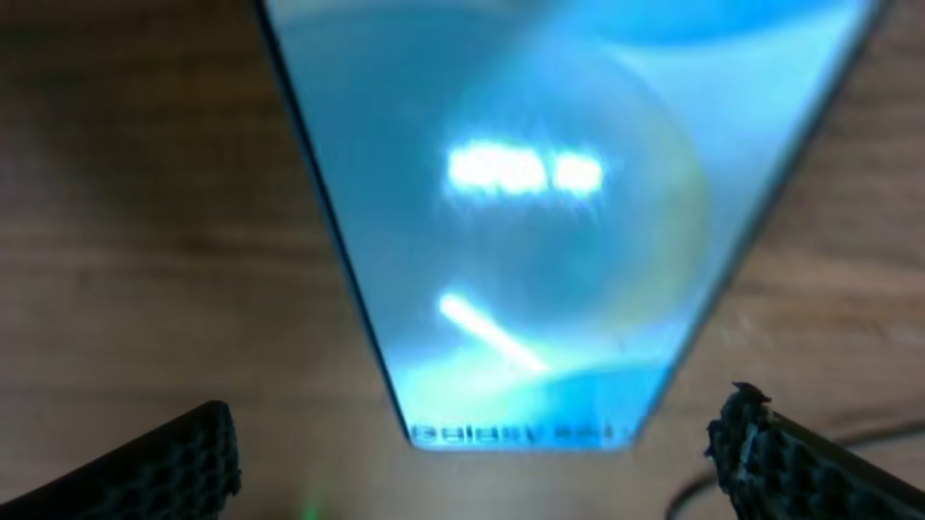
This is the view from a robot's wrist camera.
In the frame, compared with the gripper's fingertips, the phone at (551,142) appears higher.
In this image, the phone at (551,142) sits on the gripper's right.
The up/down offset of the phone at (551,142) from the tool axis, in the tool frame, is 56 mm up.
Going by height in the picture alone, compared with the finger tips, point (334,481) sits lower.
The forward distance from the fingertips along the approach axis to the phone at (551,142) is 7 mm.
